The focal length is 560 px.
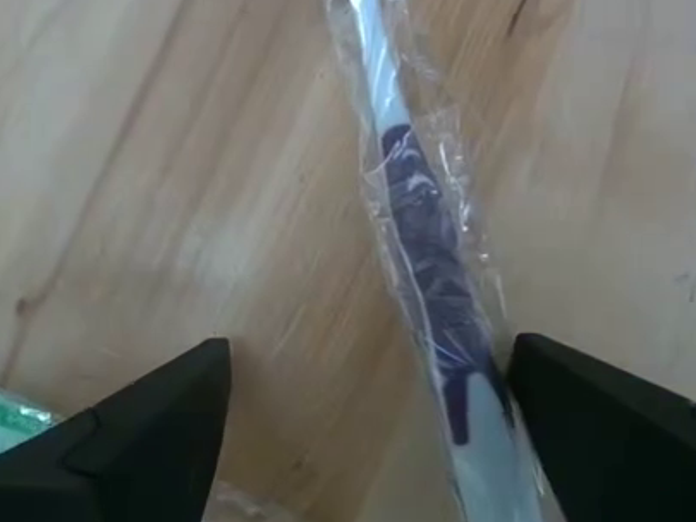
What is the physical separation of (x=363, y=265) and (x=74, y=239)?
53mm

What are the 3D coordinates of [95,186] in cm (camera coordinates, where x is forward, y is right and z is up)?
(10.0, -4.6, 1.4)

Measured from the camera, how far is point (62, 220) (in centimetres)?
10.0

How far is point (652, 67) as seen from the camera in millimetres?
102

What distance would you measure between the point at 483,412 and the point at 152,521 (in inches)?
2.17

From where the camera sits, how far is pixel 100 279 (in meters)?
0.099

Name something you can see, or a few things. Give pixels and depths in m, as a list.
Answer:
- plastic-wrapped purple toothbrush [428,254]: 0.100 m

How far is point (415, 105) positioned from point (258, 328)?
49mm

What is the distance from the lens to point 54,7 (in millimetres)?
102

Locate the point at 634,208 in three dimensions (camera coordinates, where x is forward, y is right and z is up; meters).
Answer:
(0.101, 0.051, 0.009)

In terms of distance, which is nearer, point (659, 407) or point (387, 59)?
point (659, 407)

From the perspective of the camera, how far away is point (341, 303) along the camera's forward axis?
0.099 m

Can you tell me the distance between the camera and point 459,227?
0.100 metres

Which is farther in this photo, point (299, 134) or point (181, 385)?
point (299, 134)

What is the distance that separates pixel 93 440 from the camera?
63 mm

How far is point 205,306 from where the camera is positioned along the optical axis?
0.099m

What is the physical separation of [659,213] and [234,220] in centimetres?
7.6
